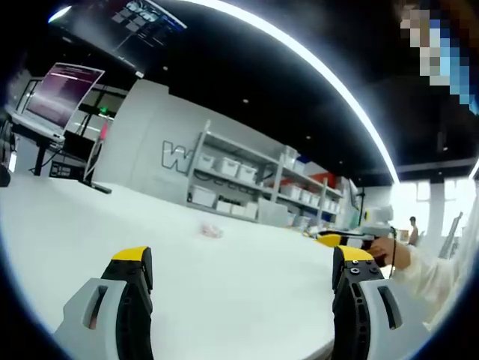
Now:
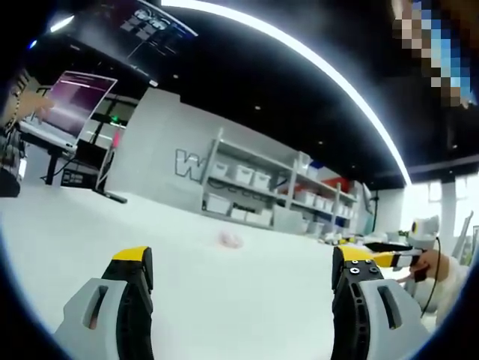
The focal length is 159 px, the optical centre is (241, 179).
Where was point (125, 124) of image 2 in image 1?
[113, 115]
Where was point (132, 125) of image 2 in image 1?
[120, 117]
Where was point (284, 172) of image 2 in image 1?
[271, 166]
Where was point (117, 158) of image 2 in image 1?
[105, 150]
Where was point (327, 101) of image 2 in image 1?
[316, 97]
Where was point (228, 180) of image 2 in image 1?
[214, 172]
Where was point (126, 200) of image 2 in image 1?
[110, 191]
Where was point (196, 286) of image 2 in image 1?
[169, 272]
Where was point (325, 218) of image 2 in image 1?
[312, 212]
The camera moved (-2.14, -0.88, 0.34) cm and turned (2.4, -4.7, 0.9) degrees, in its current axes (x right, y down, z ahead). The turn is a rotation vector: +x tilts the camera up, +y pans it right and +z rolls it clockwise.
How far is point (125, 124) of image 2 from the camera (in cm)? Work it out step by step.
In image 1: (113, 115)
Lens distortion: too large to triangulate
Depth by eye ≈ 272.1 cm
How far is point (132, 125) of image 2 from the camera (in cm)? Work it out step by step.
In image 1: (120, 117)
Lens distortion: too large to triangulate
Depth by eye ≈ 227.9 cm
